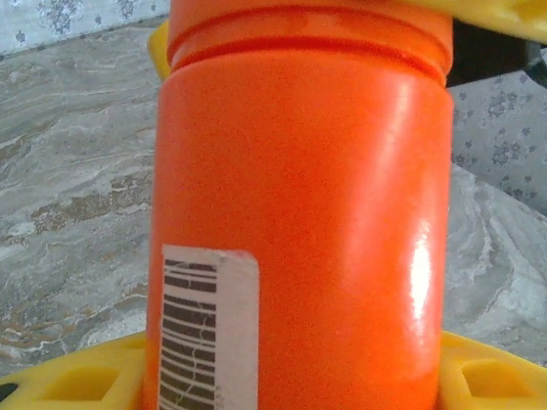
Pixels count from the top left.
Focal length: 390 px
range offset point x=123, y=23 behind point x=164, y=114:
503 mm
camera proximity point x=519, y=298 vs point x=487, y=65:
point x=487, y=65
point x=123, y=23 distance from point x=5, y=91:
241 mm
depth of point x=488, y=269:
459 mm
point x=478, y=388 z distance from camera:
67 mm
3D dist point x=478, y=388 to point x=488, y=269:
453 mm
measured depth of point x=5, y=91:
388 mm
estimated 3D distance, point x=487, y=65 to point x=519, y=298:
424 mm
